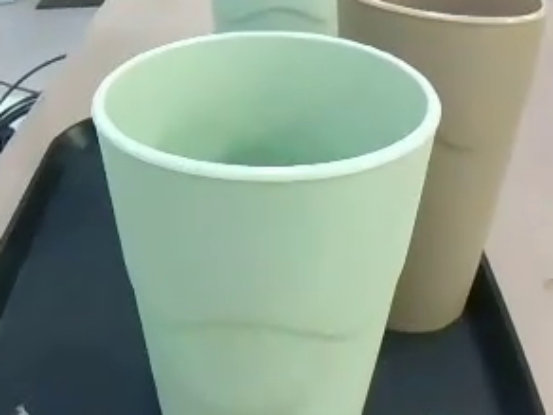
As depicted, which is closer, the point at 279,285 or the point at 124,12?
the point at 279,285

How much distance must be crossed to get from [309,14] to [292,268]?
254mm

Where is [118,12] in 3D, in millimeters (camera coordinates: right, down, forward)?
(-174, -222, 740)

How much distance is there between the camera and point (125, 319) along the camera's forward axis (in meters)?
0.329

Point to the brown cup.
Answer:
[445,137]

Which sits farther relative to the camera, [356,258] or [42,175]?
[42,175]

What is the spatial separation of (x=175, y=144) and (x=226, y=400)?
3.05 inches

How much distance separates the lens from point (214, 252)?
147mm

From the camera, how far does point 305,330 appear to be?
0.534 ft

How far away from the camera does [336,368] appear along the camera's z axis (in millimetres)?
179

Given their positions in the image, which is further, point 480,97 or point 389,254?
point 480,97

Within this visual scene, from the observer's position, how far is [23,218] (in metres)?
0.381

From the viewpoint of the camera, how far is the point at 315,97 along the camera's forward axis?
0.681 feet

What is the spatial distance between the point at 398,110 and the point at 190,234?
7.5 cm

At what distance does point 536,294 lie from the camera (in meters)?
0.353

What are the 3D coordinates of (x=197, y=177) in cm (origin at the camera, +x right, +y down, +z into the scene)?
(-1.6, -0.6, 13.6)

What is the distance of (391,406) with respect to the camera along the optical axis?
0.286 meters

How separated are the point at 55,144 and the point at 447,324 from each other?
0.280 metres
